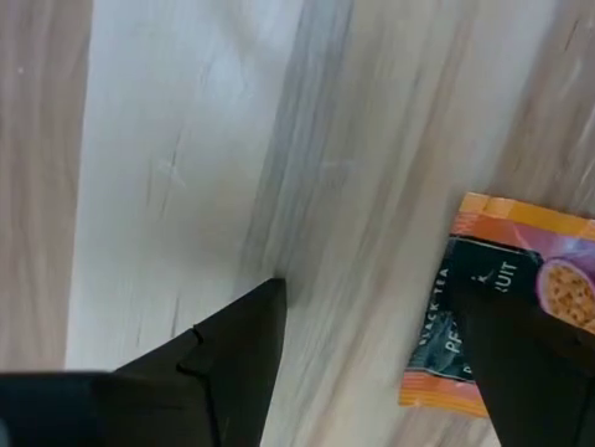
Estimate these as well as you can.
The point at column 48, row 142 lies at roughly 10 centimetres from the camera.
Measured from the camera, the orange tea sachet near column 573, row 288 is 9 centimetres away.
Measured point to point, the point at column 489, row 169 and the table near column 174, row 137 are 7 centimetres apart.
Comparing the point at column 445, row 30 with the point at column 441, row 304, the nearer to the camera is the point at column 445, row 30.
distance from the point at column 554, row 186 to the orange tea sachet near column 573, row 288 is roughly 3 centimetres
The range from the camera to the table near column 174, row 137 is 9 centimetres.
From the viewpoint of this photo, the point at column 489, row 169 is 9 centimetres away.
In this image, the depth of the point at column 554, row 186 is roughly 9 centimetres.
